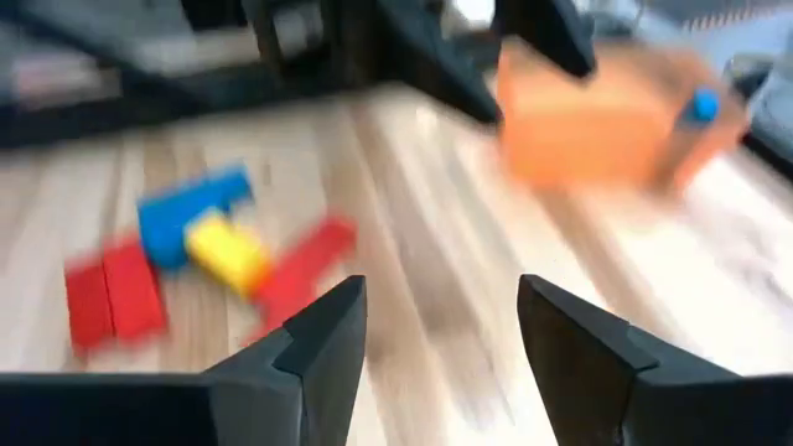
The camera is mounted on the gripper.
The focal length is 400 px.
Q1. Can you tell how far the block at (224, 248) is from the camera, in millimeters? Roughly is fine. Leave out the unit.
A1. 285

Q2. How wide is the block at (224, 248) where the fingers would close on it, in millimeters? Roughly is fine. Leave out the unit.
A2. 35

